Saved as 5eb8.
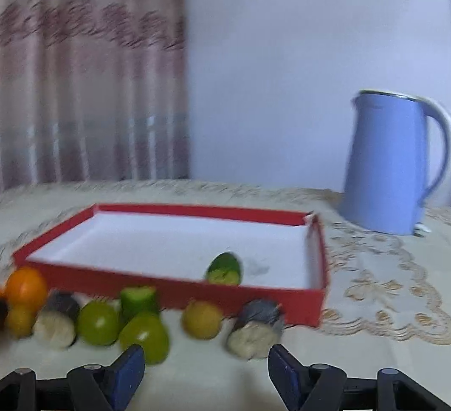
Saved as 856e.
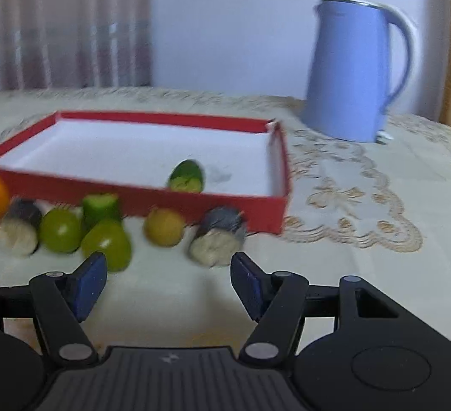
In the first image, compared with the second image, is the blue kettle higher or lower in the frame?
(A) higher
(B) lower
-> (B)
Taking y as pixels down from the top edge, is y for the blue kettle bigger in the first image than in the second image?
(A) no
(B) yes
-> (B)
